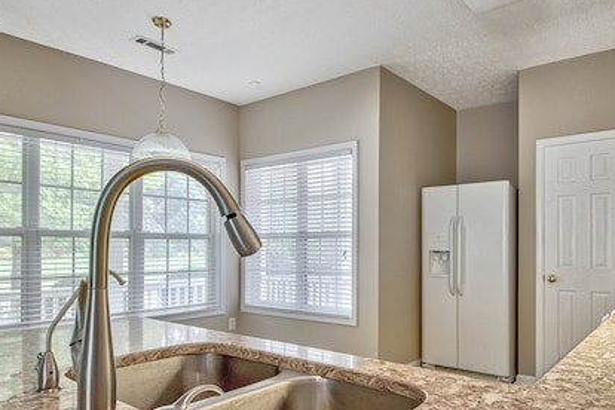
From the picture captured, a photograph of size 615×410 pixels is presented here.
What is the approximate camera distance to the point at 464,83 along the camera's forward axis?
4.02 meters

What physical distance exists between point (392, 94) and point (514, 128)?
1470mm

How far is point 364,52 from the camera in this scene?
137 inches

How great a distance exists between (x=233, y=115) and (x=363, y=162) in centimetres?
174

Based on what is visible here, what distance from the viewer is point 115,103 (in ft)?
13.0

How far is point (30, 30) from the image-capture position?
3.34 metres

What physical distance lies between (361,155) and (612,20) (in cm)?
197

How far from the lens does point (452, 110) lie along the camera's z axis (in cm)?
474

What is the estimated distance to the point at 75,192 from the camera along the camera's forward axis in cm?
372

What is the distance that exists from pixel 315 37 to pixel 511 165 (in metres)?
2.45

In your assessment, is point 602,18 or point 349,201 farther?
point 349,201

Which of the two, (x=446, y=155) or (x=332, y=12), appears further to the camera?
(x=446, y=155)

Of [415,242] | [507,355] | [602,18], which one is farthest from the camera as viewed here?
[415,242]

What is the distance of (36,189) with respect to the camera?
11.6 ft

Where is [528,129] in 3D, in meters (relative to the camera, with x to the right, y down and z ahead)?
(1.81, -0.61, 3.51)

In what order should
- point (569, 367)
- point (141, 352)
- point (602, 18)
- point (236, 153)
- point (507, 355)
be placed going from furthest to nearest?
1. point (236, 153)
2. point (507, 355)
3. point (602, 18)
4. point (141, 352)
5. point (569, 367)

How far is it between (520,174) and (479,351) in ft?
4.97

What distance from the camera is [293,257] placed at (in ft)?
14.0

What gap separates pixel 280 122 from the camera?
4.47 meters

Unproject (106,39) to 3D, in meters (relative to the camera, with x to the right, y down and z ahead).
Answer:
(-1.39, -1.15, 3.44)

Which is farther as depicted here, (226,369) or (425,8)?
(425,8)

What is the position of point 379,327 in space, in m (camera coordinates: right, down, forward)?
(0.60, 1.00, 3.52)

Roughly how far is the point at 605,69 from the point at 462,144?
1.72m
